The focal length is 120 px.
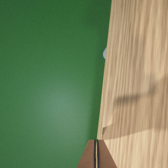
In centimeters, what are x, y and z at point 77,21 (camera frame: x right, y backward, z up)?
(-4.5, -84.9, 44.2)

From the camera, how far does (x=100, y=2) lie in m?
0.865

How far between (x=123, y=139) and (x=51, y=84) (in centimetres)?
73.0

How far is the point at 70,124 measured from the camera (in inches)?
31.73

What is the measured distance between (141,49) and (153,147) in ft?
0.407

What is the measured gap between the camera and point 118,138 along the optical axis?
140mm

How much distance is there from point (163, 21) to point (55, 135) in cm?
82.8

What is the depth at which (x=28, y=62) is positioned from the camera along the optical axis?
81.9cm

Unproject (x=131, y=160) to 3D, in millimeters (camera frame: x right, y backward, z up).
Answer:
(57, -139, -93)

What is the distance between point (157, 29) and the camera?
0.150m

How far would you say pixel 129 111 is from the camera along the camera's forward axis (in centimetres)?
14.2

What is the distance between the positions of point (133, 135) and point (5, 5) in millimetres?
1079

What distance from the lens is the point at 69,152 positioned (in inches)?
31.32

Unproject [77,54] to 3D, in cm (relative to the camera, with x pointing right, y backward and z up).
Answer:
(-4.5, -83.6, 20.8)

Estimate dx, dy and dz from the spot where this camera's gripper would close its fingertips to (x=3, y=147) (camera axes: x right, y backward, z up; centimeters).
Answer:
(-51.2, -65.8, -33.4)

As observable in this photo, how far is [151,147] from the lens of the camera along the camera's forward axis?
0.462 feet

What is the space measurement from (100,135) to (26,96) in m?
0.771

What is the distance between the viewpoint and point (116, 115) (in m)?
0.141

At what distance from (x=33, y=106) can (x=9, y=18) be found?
0.609m
